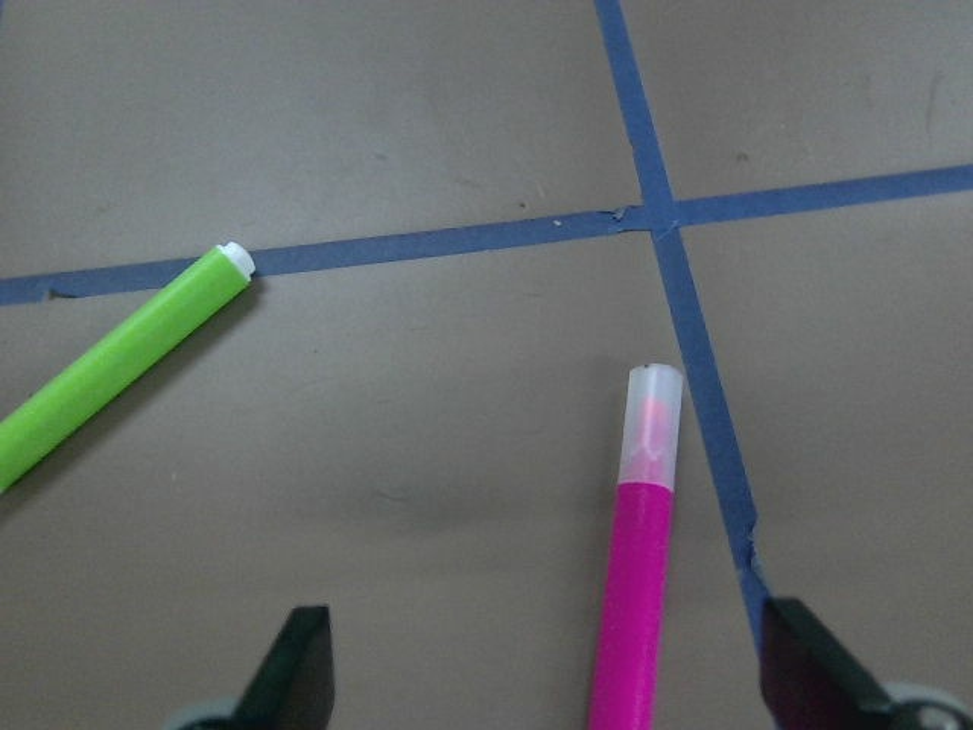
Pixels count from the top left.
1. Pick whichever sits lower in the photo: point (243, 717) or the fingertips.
Point (243, 717).
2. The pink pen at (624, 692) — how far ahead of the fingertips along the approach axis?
0.5 inches.
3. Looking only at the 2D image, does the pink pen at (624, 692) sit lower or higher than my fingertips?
Lower.
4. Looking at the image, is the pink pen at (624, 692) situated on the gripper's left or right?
Right.
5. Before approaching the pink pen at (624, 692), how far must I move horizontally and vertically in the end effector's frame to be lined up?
0.8 inches right; 1.0 inches down.
